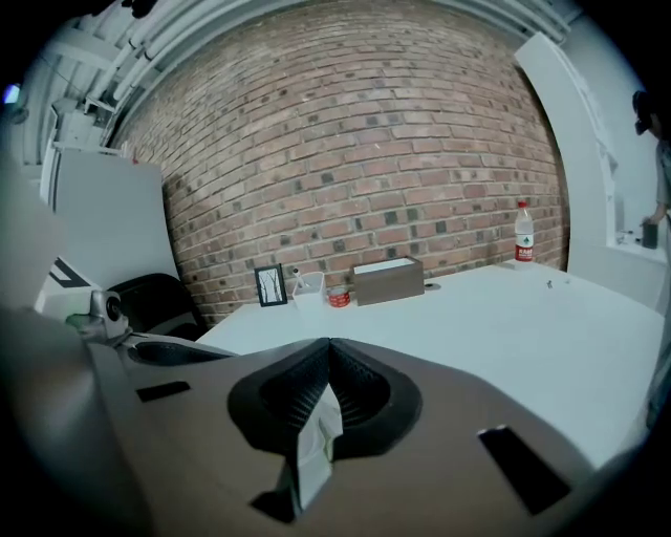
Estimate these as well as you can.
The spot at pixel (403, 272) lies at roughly 16.1 inches from the camera.
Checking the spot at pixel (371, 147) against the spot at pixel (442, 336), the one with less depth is the spot at pixel (442, 336).
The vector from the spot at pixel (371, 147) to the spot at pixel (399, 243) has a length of 13.4 inches.
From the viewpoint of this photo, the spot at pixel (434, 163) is 17.3 inches away.
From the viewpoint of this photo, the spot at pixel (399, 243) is 20.3 inches away.
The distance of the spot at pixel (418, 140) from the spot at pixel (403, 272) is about 18.2 inches.
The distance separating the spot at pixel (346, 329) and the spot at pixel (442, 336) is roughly 8.0 inches.
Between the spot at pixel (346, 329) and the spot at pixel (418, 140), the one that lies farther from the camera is the spot at pixel (418, 140).
